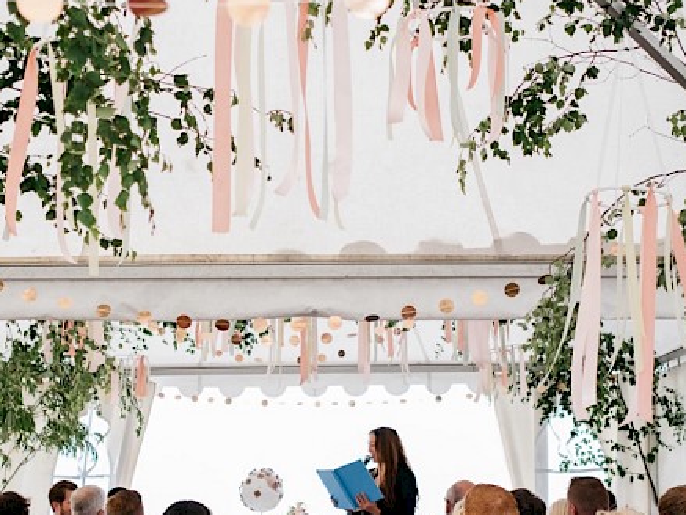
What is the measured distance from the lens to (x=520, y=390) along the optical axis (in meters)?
12.0

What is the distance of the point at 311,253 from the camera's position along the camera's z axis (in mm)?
6273

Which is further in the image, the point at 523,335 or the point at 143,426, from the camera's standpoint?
the point at 143,426

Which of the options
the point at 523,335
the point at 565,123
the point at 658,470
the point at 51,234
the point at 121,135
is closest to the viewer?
the point at 121,135

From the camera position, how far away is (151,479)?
14.8 meters

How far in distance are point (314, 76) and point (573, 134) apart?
115 cm

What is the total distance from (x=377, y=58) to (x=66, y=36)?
2281 mm

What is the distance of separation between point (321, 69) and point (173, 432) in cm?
1270

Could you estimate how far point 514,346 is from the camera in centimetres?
1059

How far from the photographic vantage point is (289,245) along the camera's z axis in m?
6.21

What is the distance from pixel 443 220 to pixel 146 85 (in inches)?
110

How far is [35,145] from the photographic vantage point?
509 cm

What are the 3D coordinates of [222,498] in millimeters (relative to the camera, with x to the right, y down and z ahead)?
(-1410, 2813, 15326)

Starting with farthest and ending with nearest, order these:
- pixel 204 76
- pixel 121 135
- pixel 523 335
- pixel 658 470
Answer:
pixel 658 470 > pixel 523 335 > pixel 204 76 > pixel 121 135

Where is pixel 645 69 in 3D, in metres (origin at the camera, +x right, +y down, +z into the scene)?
(1.14, -0.71, 4.96)

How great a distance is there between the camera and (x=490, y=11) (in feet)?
11.6

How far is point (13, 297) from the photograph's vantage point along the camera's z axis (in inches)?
250

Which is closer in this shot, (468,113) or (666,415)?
(468,113)

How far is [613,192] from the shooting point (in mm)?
5834

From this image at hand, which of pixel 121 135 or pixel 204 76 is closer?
pixel 121 135

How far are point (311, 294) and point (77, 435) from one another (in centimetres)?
489

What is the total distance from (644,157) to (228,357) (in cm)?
705

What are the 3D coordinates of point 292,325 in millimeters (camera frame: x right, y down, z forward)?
(-330, 450, 8661)
